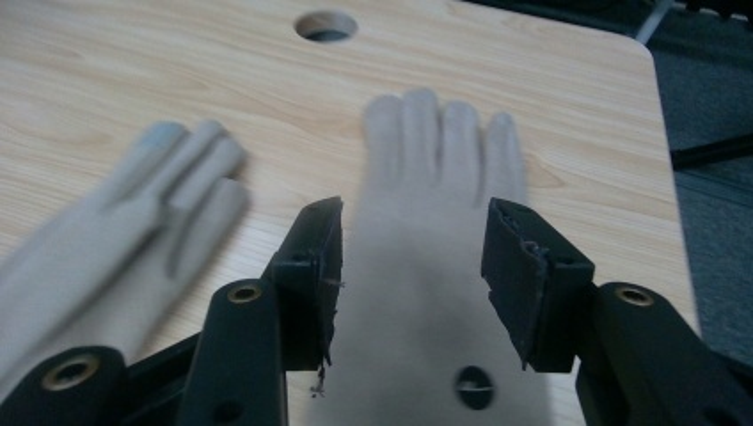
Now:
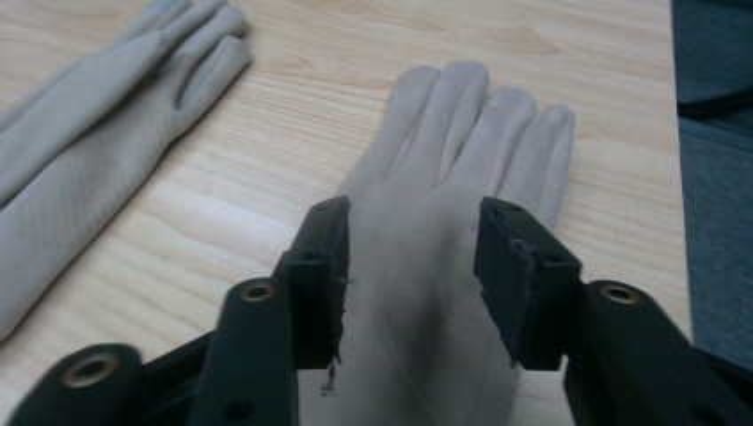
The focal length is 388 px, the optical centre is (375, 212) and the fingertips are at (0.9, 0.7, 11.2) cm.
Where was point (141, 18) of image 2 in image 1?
[131, 161]
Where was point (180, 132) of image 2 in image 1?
[174, 298]
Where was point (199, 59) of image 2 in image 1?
[195, 210]
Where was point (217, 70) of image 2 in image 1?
[213, 222]
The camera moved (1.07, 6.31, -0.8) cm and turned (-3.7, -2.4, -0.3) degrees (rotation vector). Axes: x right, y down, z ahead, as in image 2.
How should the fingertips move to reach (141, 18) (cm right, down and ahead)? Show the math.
Match in image 1: (131, 161)
Lens distortion: small
Without the rotation = (131, 161) rotated by (3.7, 2.4, 0.3) degrees = (151, 136)
Shift in y = 136 - 18 = 118 px
Pixels from centre = 136 - 212 = -76 px
Depth = (focal length * move down - pixels from centre * move ahead) / shift = (388 * 6.31 - (-76) * (-0.8)) / 118 = (2448.28 - 60.8) / 118 = 2387.48 / 118 = 20.2 cm
Right of the camera ≈ -12.3 cm
Down from the camera ≈ -10.2 cm
Offset = (right, down, depth) - fingertips = (-12.3, -10.2, 20.2) - (0.9, 0.7, 11.2) = (-13.2, -10.9, 9.0) cm
Between the fingers? no
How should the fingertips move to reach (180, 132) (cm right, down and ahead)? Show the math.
Match in image 1: (174, 298)
Lens distortion: small
Without the rotation = (174, 298) rotated by (3.7, 2.4, 0.3) degrees = (196, 270)
Shift in y = 270 - 132 = 138 px
Pixels from centre = 270 - 212 = 58 px
Depth = (focal length * move down - pixels from centre * move ahead) / shift = (388 * 6.31 - 58 * (-0.8)) / 138 = (2448.28 - (-46.4)) / 138 = 2494.68 / 138 = 18.1 cm
Right of the camera = (x - centre x) * depth / focal length = (180 - 375) * 18.1 / 388 = -9.1 cm
Down from the camera = (y - centre y) * depth / focal length = (132 - 212) * 18.1 / 388 = -3.7 cm
Offset = (right, down, depth) - fingertips = (-9.1, -3.7, 18.1) - (0.9, 0.7, 11.2) = (-10.0, -4.4, 6.9) cm
Between the fingers? no
